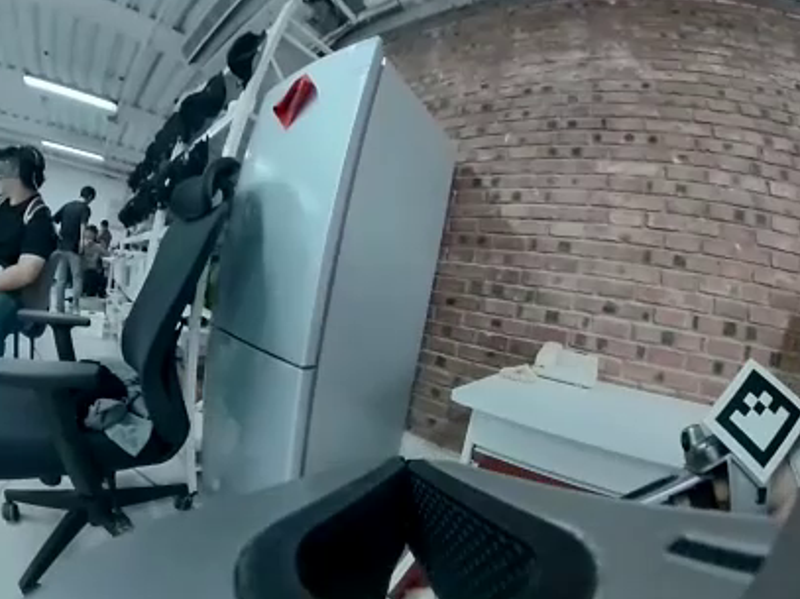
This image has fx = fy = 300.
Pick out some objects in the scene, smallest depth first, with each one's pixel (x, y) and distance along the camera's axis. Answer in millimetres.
1. silver refrigerator: [331, 242]; 618 mm
2. white telephone: [555, 362]; 691 mm

